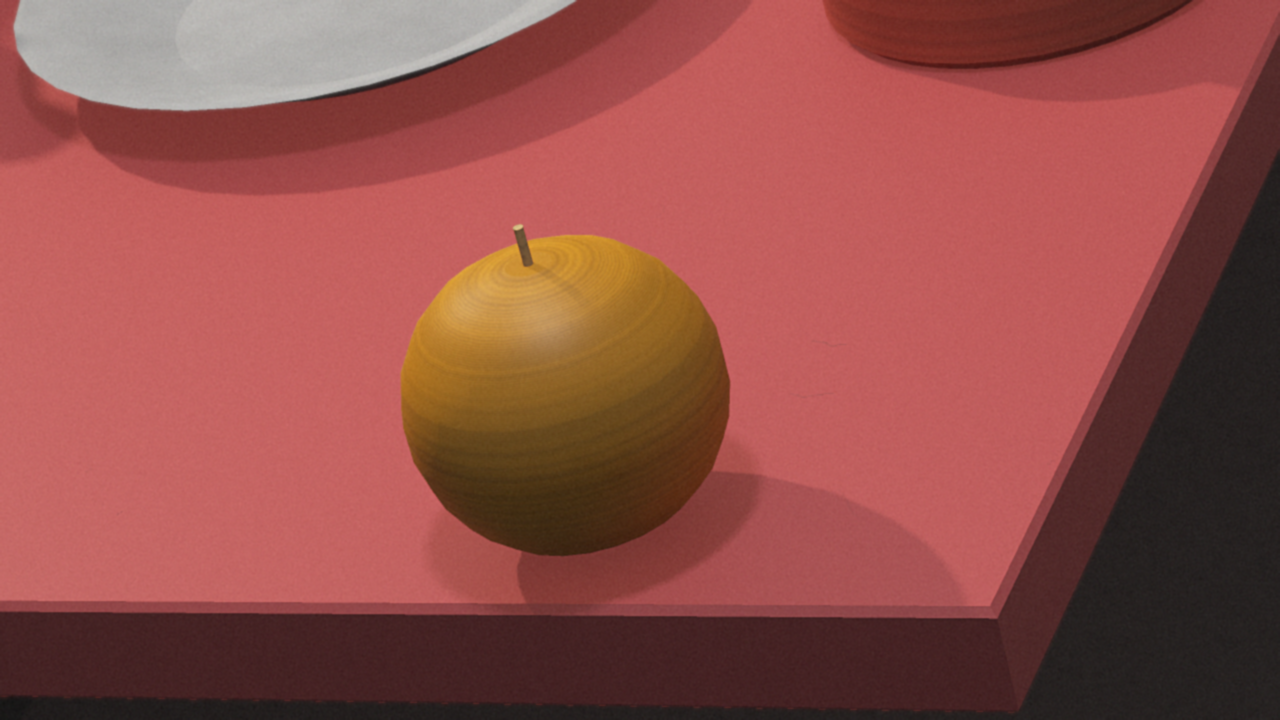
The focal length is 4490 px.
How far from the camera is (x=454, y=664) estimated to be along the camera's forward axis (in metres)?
1.09

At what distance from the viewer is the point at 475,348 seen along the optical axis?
1053 millimetres

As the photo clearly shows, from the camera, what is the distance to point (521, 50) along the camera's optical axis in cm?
135.0

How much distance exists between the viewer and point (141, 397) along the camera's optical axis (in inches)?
47.81

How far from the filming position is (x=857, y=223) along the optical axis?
1.20m

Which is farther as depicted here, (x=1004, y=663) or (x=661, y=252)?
(x=661, y=252)

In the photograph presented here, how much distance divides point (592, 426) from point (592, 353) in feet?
0.06

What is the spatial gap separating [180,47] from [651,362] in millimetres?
391

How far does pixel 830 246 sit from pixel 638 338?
0.512 feet

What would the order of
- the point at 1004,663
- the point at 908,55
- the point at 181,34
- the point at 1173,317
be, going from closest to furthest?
the point at 1004,663
the point at 1173,317
the point at 908,55
the point at 181,34

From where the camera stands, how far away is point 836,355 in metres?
1.15

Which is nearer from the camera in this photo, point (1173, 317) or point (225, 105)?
point (1173, 317)

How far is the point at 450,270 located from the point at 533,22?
107mm

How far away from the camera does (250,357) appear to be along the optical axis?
4.001 ft

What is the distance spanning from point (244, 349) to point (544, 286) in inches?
7.40

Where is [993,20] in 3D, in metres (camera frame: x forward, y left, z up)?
(1.253, -0.099, 0.095)

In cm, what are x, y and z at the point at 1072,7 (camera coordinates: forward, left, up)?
(125.0, -12.0, 9.8)

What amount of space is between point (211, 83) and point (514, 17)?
9.6 cm

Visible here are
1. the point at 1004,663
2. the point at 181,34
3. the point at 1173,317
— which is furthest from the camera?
the point at 181,34

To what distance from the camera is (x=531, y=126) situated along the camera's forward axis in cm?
130.3

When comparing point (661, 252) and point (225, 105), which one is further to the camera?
point (225, 105)

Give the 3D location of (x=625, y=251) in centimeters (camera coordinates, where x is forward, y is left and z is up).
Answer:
(107.4, 0.3, 2.6)

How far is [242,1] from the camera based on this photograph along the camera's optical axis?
55.94 inches
